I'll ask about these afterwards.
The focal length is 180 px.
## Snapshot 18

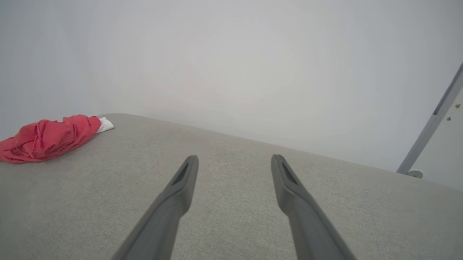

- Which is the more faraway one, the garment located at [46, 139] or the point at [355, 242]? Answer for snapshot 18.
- The garment located at [46, 139]
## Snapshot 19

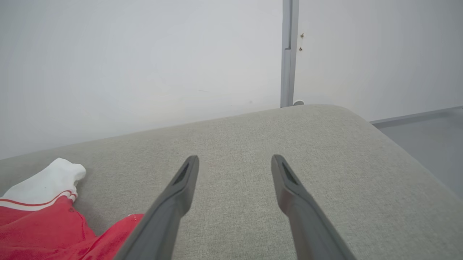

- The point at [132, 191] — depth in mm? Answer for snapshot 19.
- 275 mm
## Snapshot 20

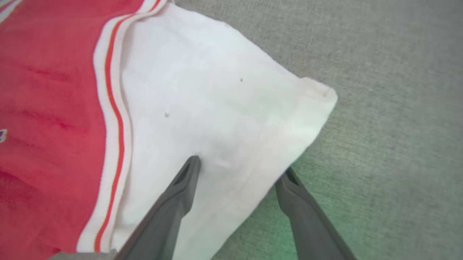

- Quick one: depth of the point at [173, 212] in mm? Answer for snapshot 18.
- 75 mm
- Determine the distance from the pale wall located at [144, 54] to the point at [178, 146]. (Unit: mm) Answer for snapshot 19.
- 295 mm
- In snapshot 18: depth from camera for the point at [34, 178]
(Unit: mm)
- 335 mm
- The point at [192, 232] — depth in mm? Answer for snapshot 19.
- 217 mm
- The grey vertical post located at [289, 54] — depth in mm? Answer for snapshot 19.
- 585 mm
